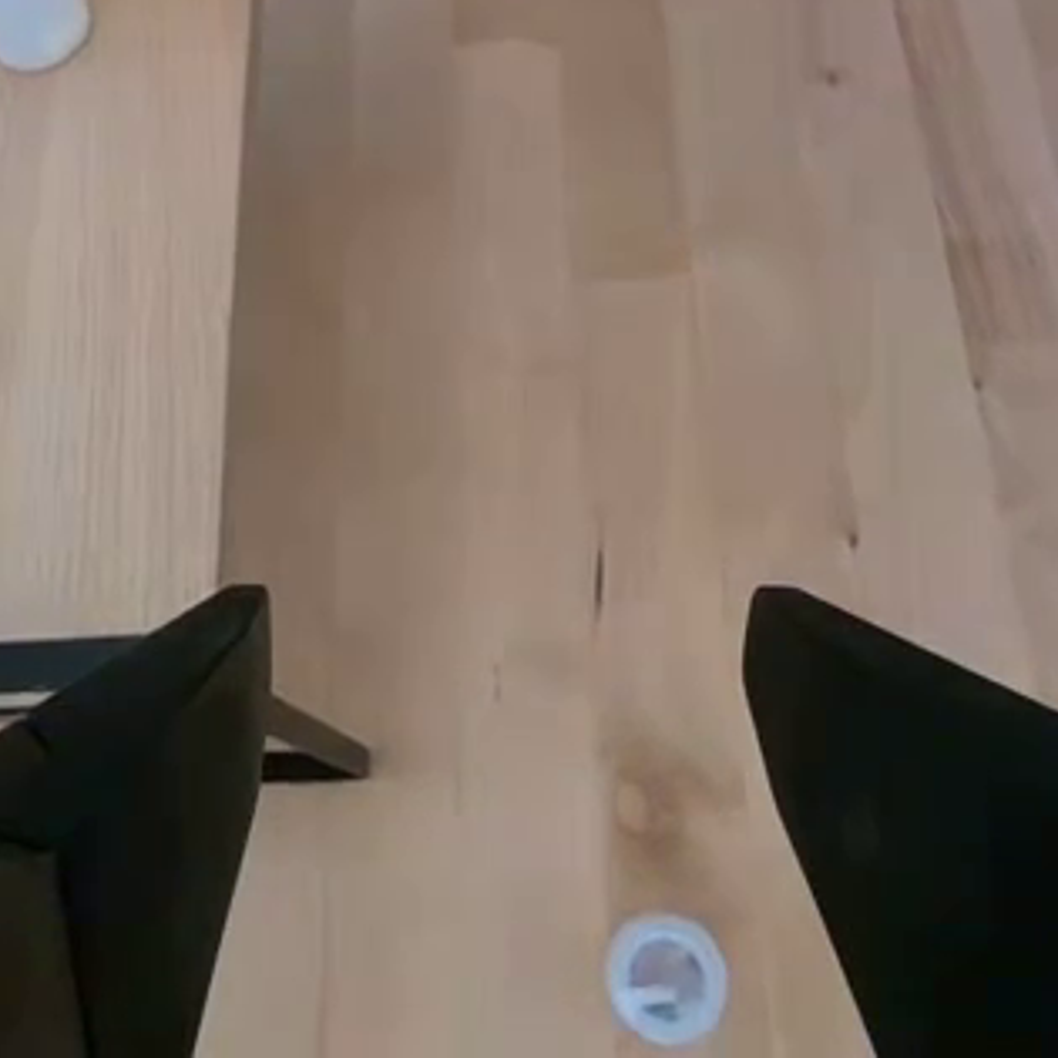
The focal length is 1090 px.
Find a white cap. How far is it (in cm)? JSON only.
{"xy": [670, 985], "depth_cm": 32.9}
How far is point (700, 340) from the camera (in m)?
0.413
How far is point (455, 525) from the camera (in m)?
0.403
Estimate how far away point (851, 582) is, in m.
0.369
